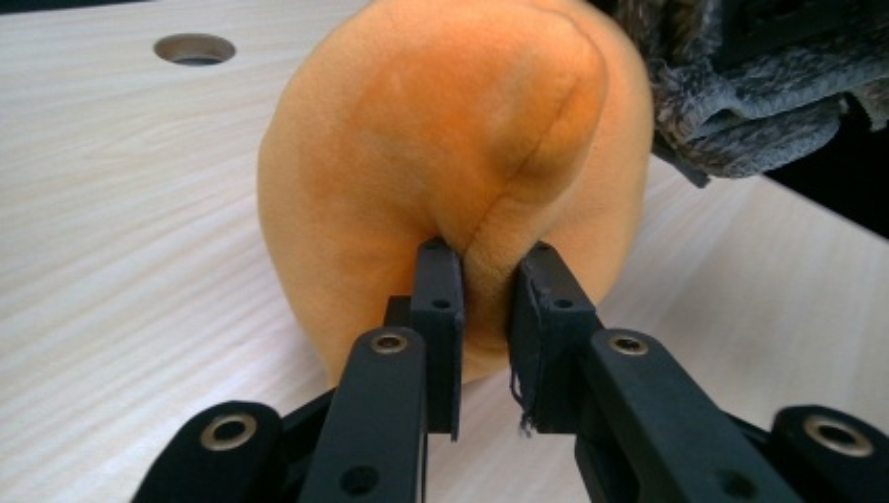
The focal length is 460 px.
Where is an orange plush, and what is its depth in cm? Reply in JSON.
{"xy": [462, 126], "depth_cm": 8.5}
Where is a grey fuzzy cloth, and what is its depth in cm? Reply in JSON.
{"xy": [749, 116], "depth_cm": 13.4}
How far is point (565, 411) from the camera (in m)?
0.08
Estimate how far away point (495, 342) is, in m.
0.10
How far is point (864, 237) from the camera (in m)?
0.31
